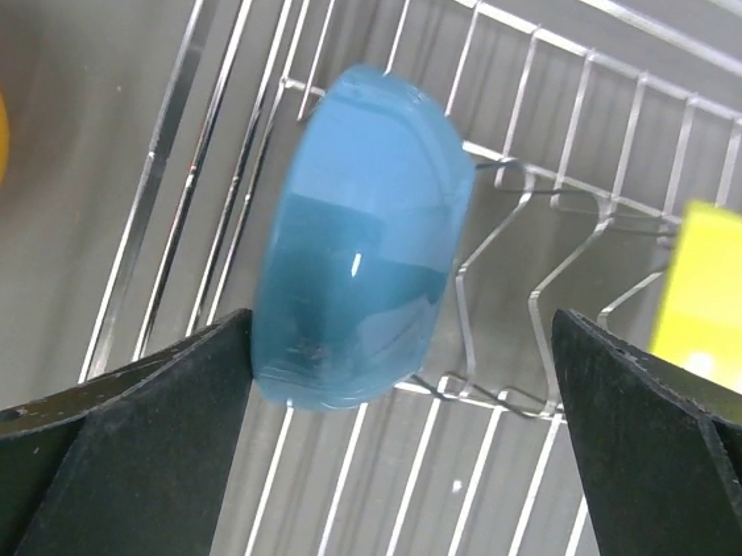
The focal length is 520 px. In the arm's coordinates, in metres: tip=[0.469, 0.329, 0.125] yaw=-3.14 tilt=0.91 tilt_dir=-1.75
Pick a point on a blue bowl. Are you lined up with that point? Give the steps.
Blue bowl: at (367, 228)
Spot straight below the gripper: (404, 319)
Error right in the picture ≈ -0.014 m
Error up in the picture ≈ 0.025 m
Picture right, in the arm's axes = (cos(yaw), sin(yaw)) = (cos(-3.14), sin(-3.14)) = (-1.000, -0.002)
Picture up, in the arm's axes = (-sin(yaw), cos(yaw)) = (0.002, -1.000)
Move = error right × picture right + error up × picture up = -0.014 × (-1.000, -0.002) + 0.025 × (0.002, -1.000) = (0.014, -0.025) m
New position = tip + move = (0.469, 0.329) + (0.014, -0.025) = (0.483, 0.304) m
Length of the move = √(0.014² + (-0.025)²) = 0.029 m
Lined up (within 0.02 m)? 0.029 ≥ 0.02, so no
